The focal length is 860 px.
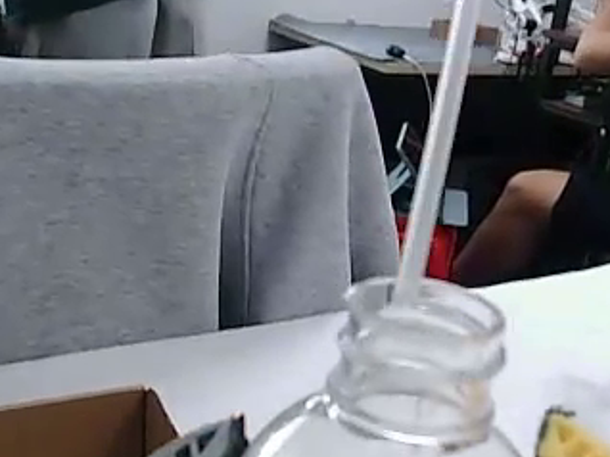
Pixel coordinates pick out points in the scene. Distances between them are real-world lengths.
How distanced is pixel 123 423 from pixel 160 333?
0.468 ft

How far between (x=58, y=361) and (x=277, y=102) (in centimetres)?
21.6

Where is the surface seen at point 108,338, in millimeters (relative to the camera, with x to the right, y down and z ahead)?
(-122, 69, 543)

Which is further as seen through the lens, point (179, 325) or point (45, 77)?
point (179, 325)

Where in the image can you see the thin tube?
(463, 47)

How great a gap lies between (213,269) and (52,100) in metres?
0.153

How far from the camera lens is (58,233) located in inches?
19.86

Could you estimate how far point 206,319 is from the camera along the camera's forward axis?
57.8cm

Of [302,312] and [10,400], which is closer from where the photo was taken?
[10,400]

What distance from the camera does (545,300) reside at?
692 millimetres

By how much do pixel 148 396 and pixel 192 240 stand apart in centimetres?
15.3

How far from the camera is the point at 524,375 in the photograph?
1.882 feet

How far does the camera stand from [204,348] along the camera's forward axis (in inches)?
22.80

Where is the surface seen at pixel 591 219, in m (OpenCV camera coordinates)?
(0.487, -0.015, 1.454)

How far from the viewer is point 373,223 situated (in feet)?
2.099

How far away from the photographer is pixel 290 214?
603mm

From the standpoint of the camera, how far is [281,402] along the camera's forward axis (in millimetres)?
518
